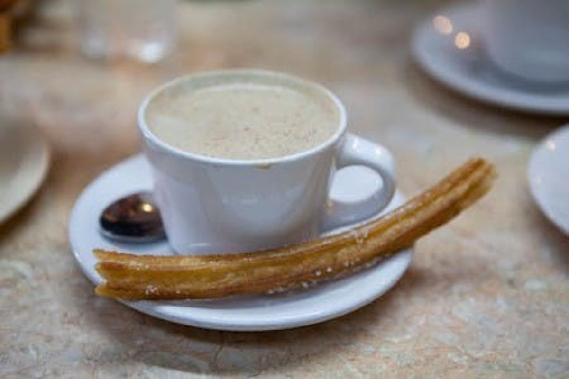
- Width of the silver spoon please. Roughly is fine.
- 3 cm
- Can you tell whether the white coffee cup at (258, 184) is broader than 5 cm?
- Yep
- In the actual world, the white coffee cup at (258, 184) is how far from the frothy coffee at (241, 120)? Roughly is fine.
- 5 cm
